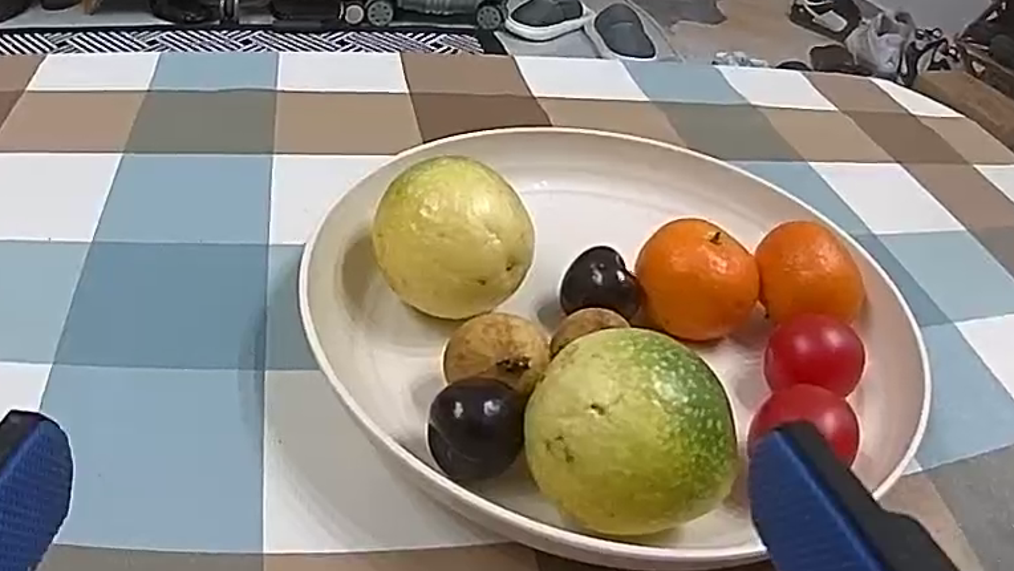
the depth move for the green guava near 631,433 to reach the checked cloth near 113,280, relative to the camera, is farther
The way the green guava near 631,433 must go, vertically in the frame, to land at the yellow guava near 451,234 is up.
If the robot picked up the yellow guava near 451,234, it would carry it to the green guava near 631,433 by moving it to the right in the frame.
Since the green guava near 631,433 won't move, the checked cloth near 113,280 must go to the right in the image to meet it.
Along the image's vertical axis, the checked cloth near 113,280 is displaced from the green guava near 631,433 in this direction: up.
